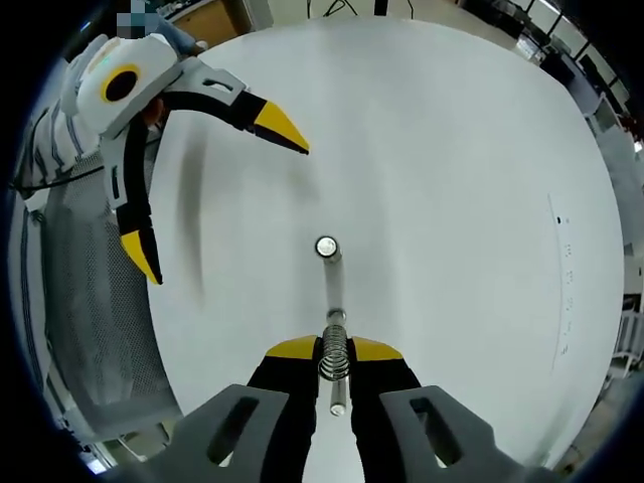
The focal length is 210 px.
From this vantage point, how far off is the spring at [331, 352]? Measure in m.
Close to 0.104 m.
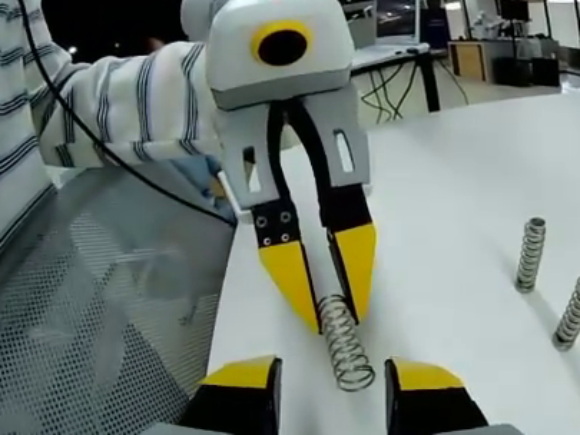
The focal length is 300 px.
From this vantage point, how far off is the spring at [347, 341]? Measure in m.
Close to 0.123 m.
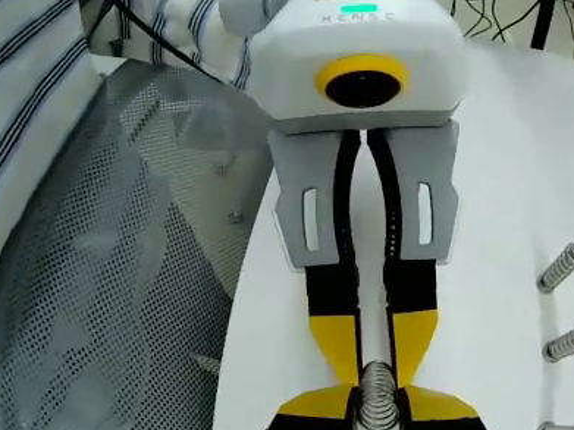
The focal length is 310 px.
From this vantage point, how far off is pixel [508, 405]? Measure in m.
Close to 0.135 m.
